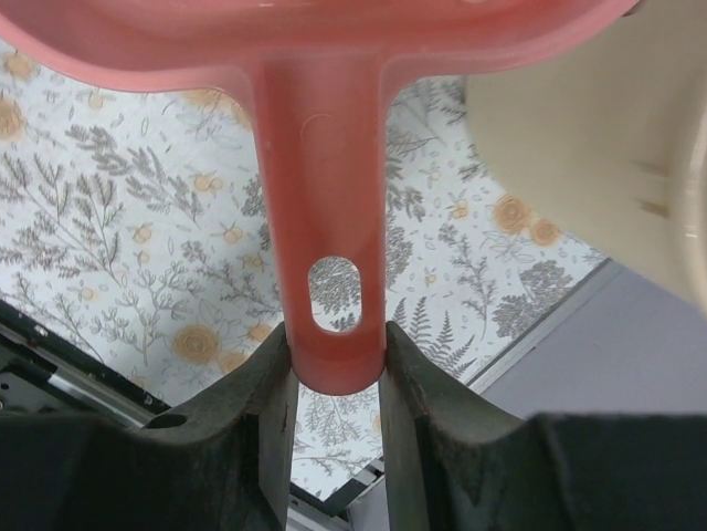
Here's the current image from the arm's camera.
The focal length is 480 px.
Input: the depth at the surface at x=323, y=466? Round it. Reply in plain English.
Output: Judging by eye, the surface at x=323, y=466 is 0.50m from the camera.
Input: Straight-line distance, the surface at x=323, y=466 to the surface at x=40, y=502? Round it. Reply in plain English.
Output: Taking depth into account, the surface at x=323, y=466 and the surface at x=40, y=502 are 0.51m apart.
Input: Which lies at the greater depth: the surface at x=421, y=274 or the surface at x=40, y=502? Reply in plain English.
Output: Out of the surface at x=421, y=274 and the surface at x=40, y=502, the one further from the camera is the surface at x=421, y=274.
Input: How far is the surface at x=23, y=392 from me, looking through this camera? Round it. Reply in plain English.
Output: The camera is separated from the surface at x=23, y=392 by 0.38m.
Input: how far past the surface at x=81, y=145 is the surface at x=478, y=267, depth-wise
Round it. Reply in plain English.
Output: From the camera, the surface at x=478, y=267 is more distant than the surface at x=81, y=145 by 0.11m.
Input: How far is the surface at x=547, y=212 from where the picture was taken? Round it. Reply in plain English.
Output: The estimated depth of the surface at x=547, y=212 from the camera is 0.32m.
